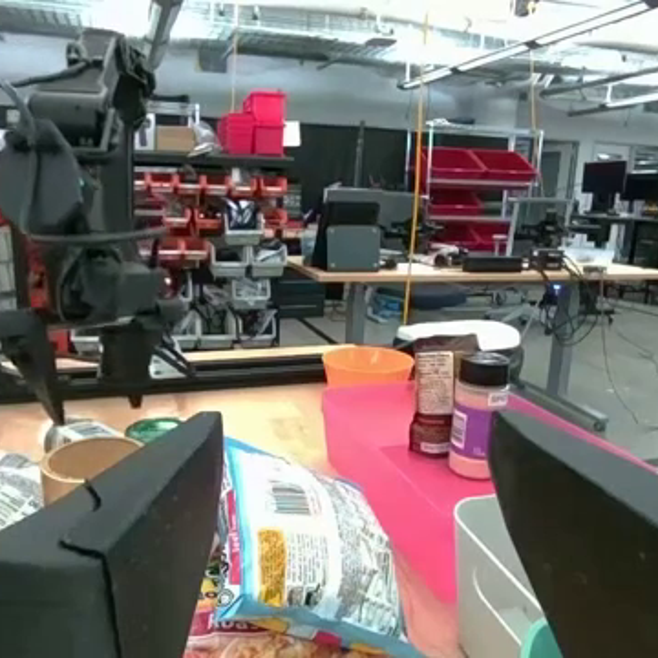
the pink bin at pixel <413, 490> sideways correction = right: 6.8 cm
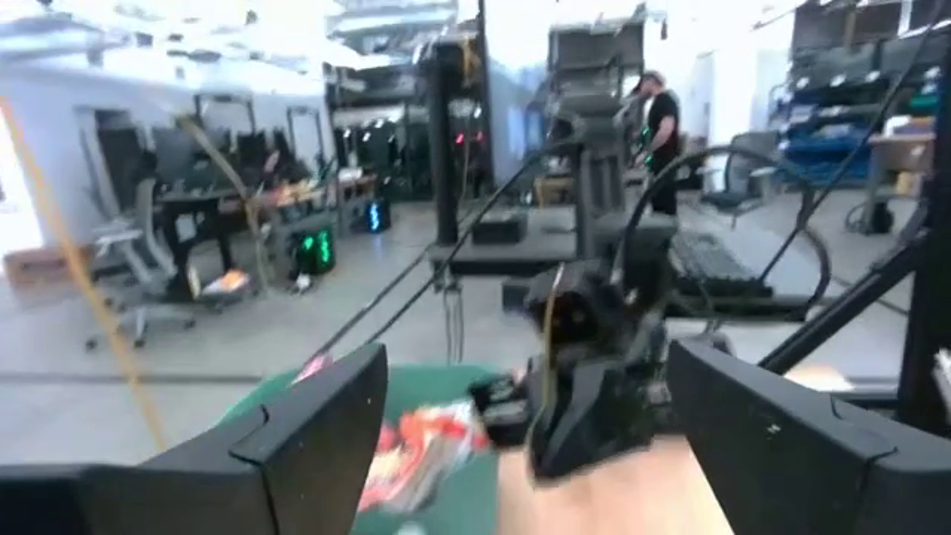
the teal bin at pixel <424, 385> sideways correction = left: 7.3 cm
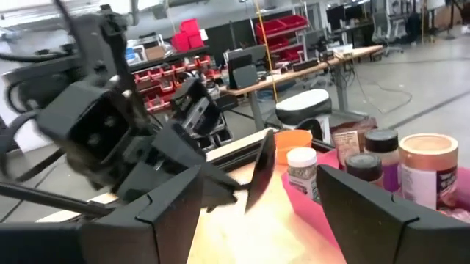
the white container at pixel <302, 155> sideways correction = right: 9.3 cm
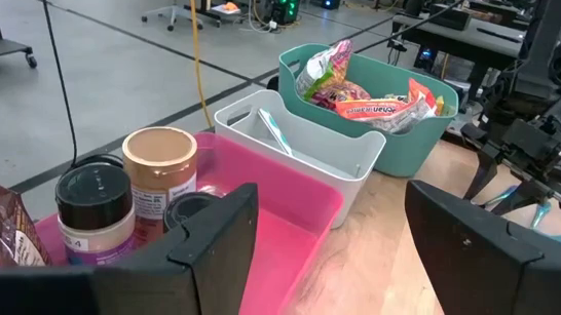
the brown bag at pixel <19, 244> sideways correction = left: 16.5 cm
